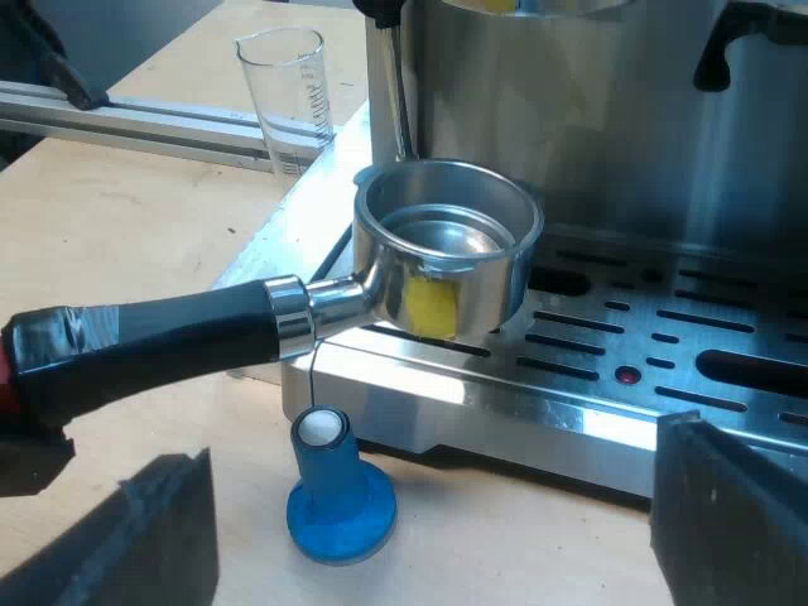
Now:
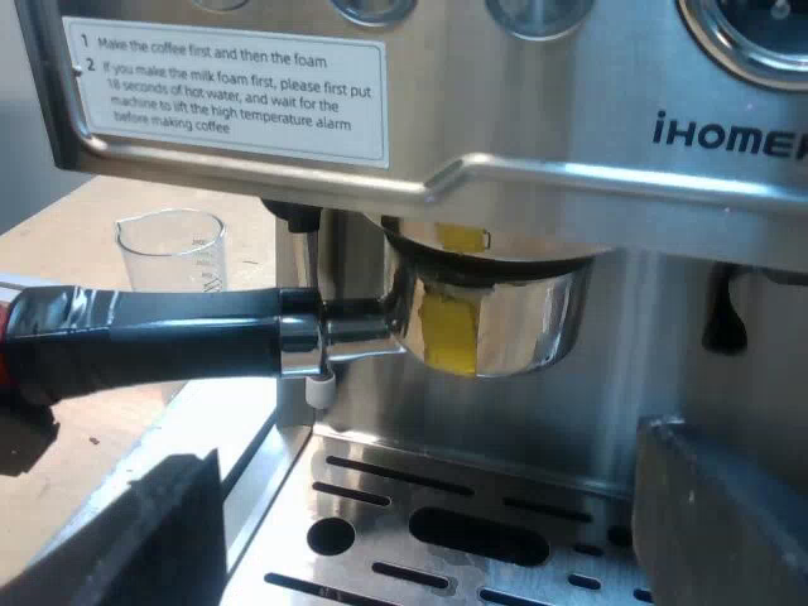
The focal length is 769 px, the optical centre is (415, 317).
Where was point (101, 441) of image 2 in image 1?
[236, 230]
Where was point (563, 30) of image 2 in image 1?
out of view
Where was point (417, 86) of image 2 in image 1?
out of view
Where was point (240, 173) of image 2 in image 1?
out of view
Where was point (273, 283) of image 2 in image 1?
[367, 103]
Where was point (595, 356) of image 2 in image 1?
[633, 124]
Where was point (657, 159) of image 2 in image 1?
out of view
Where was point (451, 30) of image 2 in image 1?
out of view
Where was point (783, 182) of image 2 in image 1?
out of view
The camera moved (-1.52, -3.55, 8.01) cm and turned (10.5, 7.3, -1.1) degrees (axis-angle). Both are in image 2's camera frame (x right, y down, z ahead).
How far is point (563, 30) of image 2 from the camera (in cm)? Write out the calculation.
In image 1: out of view, so can't triangulate
Estimated depth ≈ 13.8 cm
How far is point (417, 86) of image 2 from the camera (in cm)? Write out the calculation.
In image 1: out of view, so can't triangulate
Estimated depth ≈ 14.9 cm
